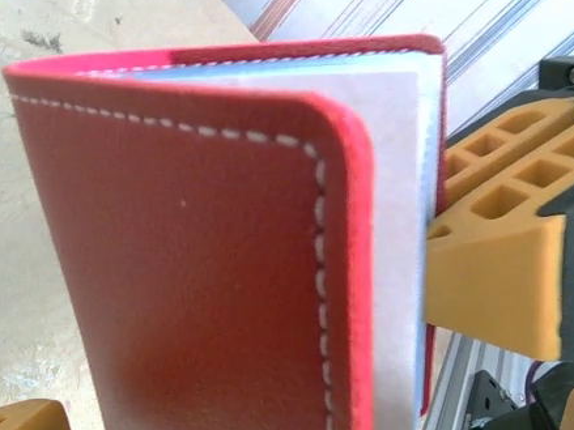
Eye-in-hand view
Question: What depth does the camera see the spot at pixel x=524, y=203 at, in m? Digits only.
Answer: 0.108

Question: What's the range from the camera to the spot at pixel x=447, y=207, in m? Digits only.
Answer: 0.127

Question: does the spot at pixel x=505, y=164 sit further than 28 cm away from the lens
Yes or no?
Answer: No.

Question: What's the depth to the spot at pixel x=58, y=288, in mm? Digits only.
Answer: 289

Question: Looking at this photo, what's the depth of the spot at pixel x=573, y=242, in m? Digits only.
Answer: 0.099

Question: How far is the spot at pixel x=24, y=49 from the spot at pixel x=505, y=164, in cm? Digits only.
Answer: 37.5

